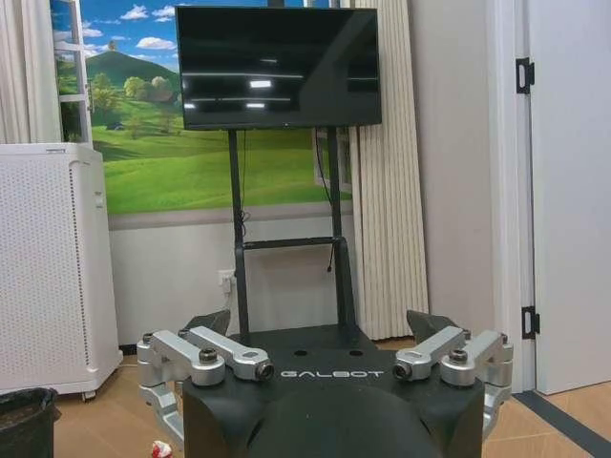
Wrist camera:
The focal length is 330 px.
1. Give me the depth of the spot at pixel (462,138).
131.6 cm
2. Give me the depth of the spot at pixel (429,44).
146.7 cm
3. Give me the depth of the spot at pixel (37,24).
139.2 cm
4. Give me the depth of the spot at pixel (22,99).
136.8 cm
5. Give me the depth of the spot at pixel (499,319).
118.1 cm
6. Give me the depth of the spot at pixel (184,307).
162.0 cm
